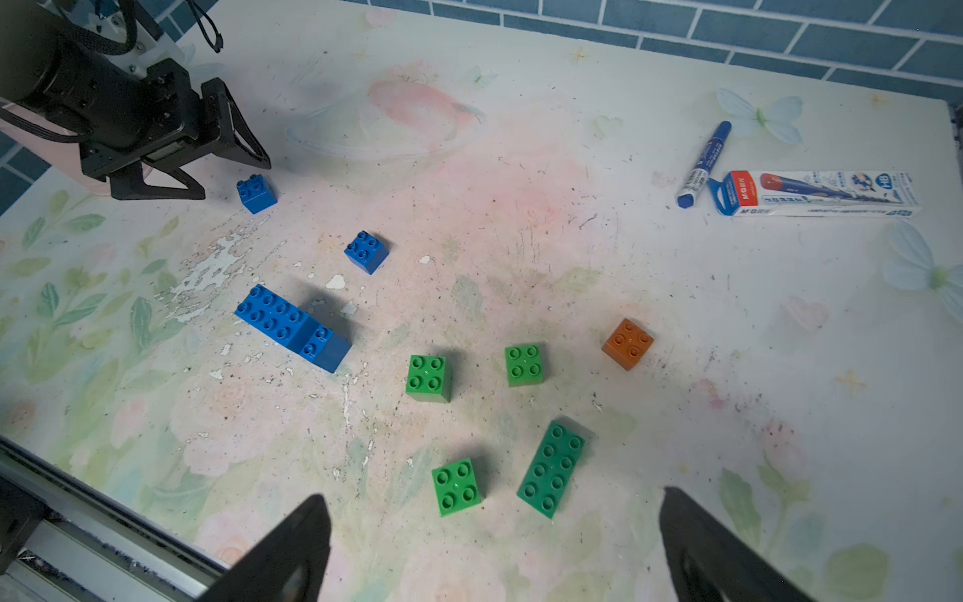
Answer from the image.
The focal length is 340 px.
Could you tell me the width of the long green brick near (552,468)? Tell me briefly.
Answer: Just about 32 mm.
Checking: how far is the long green brick near (552,468) from my camera right now? Tell me briefly.
Answer: Depth: 274 mm.
